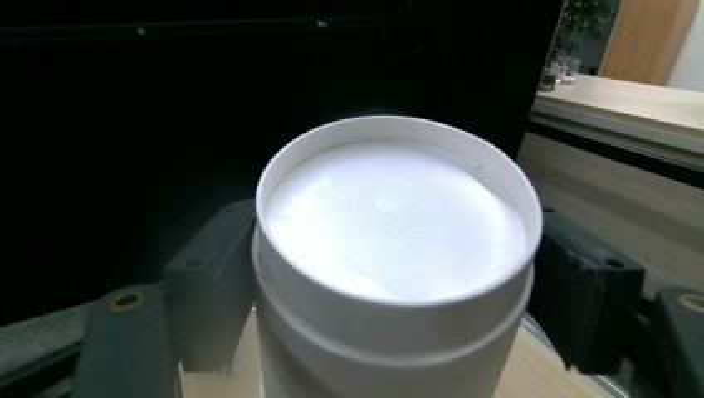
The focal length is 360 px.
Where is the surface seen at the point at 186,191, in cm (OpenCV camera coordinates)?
(-56.4, -2.3, 123.3)

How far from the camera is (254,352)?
0.514 metres

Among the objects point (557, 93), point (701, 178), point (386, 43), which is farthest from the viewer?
point (557, 93)

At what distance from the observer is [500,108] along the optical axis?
115.2 centimetres

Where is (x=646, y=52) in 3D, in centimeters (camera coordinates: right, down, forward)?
(261.4, -129.6, 317.1)

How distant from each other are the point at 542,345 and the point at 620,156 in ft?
2.176

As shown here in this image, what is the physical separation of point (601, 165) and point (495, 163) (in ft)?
5.026

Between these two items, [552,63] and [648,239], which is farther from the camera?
[552,63]

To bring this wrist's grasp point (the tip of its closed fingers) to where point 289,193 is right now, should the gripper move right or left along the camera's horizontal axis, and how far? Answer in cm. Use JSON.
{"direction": "left", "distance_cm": 2.4}

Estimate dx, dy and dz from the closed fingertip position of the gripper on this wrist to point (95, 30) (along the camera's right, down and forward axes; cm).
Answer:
(-66.7, -43.9, 80.8)

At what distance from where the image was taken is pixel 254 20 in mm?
1080

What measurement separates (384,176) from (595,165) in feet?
5.097

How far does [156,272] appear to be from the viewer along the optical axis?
1365mm

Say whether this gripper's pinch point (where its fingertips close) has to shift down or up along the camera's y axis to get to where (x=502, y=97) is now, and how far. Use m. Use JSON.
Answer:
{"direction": "up", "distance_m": 0.327}

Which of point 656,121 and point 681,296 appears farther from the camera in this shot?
point 656,121

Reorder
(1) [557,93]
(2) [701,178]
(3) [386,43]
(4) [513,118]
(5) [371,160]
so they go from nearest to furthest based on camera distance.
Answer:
(5) [371,160]
(2) [701,178]
(4) [513,118]
(3) [386,43]
(1) [557,93]

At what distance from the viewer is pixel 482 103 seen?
1192 millimetres

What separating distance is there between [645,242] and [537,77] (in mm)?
733

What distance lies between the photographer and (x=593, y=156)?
52.95 inches

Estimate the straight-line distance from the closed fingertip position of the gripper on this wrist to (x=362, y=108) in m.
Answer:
1.288

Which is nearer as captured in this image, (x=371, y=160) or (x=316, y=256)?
(x=316, y=256)

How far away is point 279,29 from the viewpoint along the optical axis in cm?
111.6

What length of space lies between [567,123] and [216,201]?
132.2cm

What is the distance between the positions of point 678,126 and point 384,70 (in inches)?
36.94

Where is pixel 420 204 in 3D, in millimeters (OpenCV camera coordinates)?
(17, 2, 87)

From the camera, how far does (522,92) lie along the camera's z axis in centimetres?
108.8

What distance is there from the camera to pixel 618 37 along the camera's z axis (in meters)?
3.349
